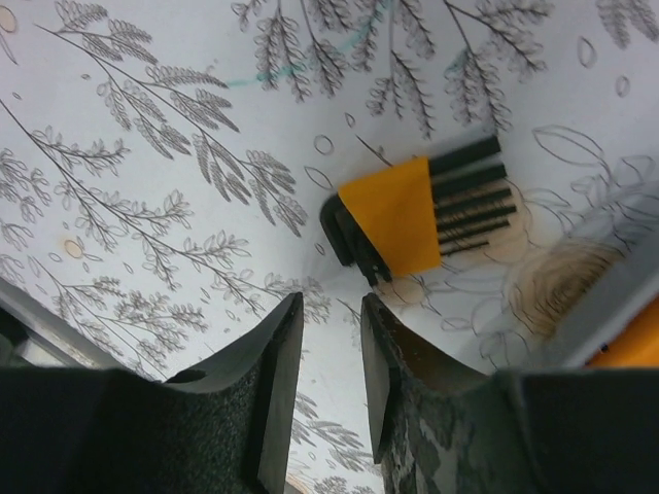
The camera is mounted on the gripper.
What's the depth of pixel (287, 40) in this frame?
12 cm.
Estimate depth: pixel (319, 341).
17 cm.
Depth order question: does pixel (618, 409) come after pixel (355, 73) going away from the camera?
No.
